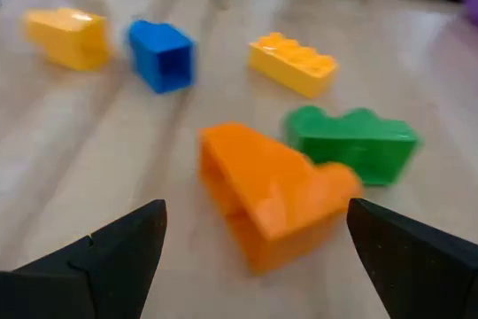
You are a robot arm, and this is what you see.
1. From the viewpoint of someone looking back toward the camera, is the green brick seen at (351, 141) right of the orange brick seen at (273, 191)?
no
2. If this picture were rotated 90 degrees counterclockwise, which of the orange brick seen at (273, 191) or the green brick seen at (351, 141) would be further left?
the green brick
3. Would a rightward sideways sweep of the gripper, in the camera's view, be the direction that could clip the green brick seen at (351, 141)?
yes
